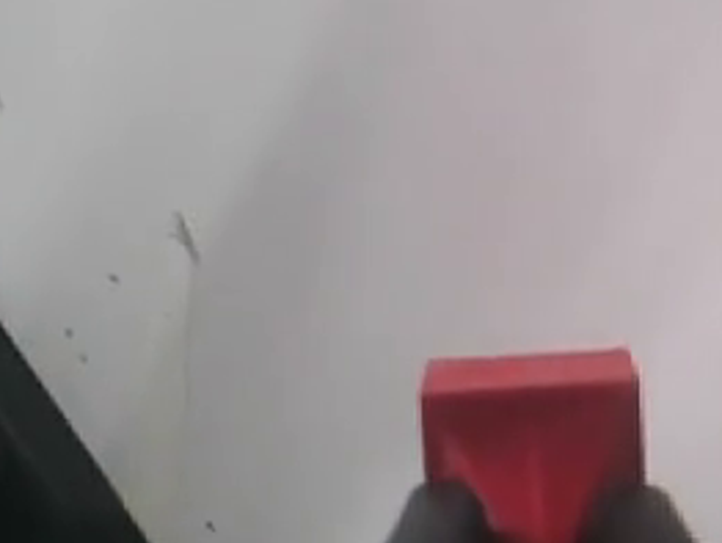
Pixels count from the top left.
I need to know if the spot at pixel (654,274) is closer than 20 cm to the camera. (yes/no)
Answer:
No
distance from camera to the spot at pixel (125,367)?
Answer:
35.7 cm
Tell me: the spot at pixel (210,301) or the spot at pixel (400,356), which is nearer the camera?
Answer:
The spot at pixel (400,356)
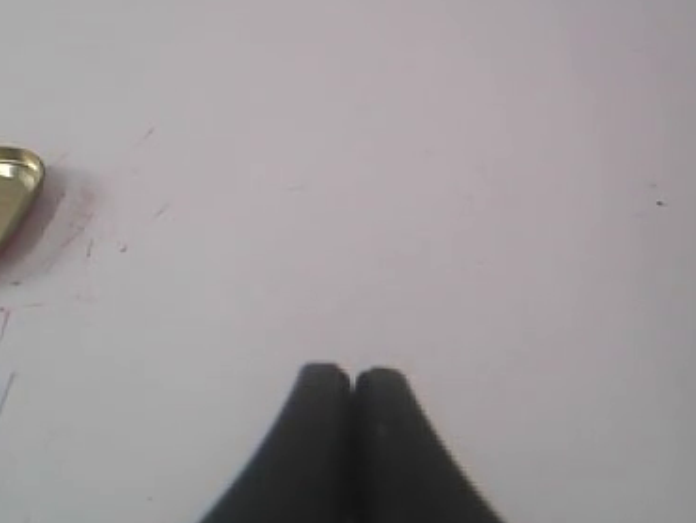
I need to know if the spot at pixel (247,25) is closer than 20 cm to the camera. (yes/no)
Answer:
No
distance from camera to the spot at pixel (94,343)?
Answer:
35.3 cm
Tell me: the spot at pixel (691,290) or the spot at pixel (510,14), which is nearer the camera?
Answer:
The spot at pixel (691,290)
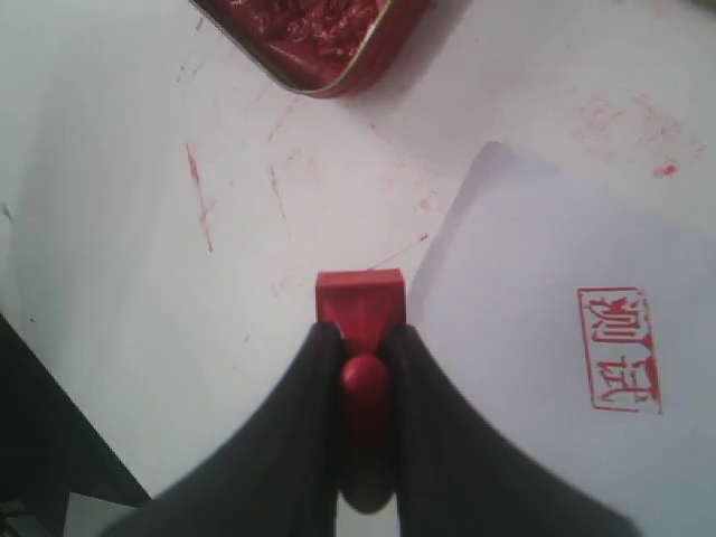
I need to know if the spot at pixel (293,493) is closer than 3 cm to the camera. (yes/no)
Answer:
No
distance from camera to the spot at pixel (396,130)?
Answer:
20.7 cm
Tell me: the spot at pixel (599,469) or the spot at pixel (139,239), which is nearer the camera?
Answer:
The spot at pixel (599,469)
